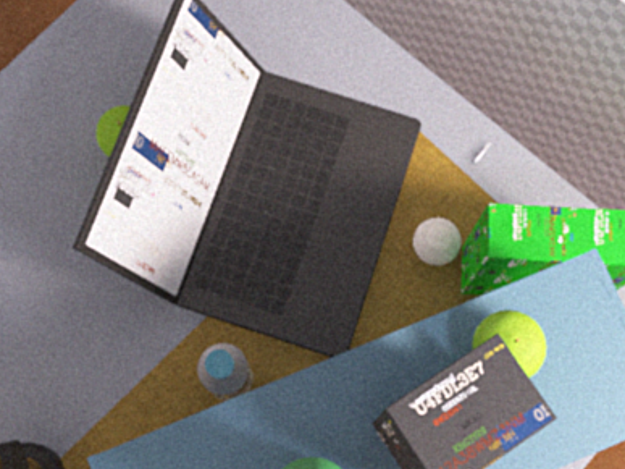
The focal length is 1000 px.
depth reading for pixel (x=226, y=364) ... 105 centimeters
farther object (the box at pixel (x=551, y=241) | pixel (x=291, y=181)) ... Pixel (x=291, y=181)
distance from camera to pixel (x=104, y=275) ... 122 centimeters
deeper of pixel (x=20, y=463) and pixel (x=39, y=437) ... Pixel (x=39, y=437)
